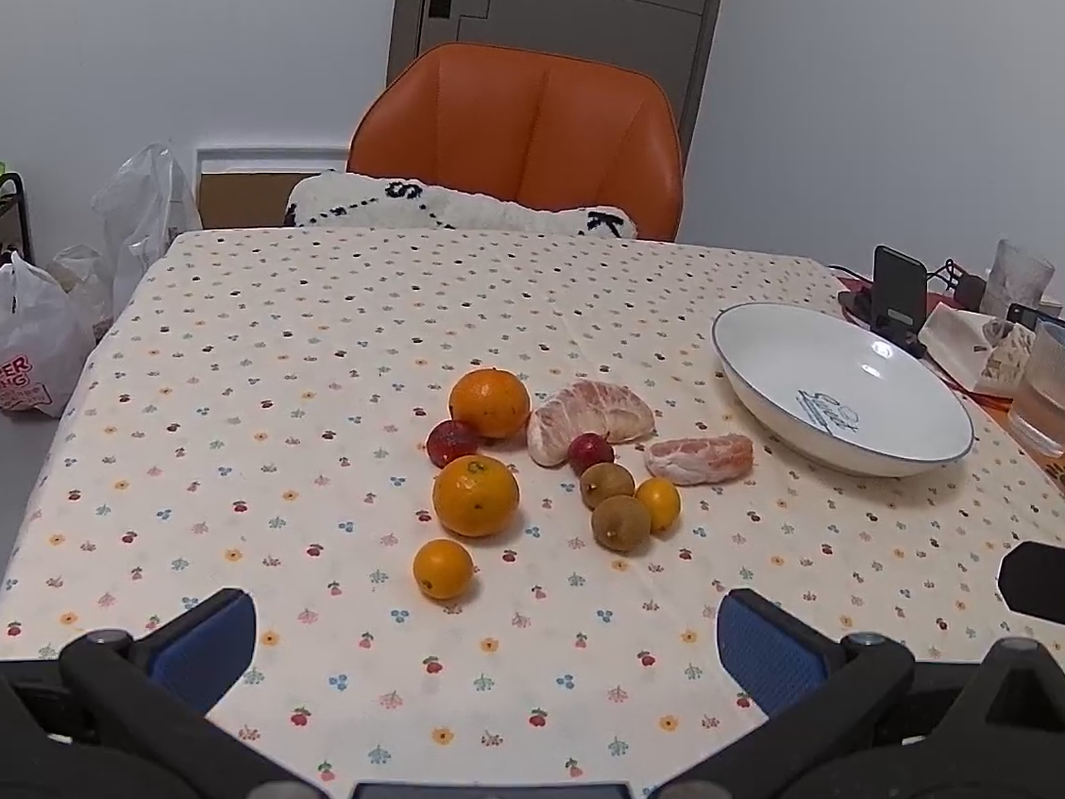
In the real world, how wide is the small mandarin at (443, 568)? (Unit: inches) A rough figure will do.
about 1 in
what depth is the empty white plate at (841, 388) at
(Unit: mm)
about 493 mm
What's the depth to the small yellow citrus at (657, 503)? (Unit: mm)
about 341 mm
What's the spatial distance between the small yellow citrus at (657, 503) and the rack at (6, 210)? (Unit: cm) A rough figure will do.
about 180 cm
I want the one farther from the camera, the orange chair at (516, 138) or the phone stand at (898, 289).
the orange chair
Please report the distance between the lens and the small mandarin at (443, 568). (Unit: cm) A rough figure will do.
about 28 cm
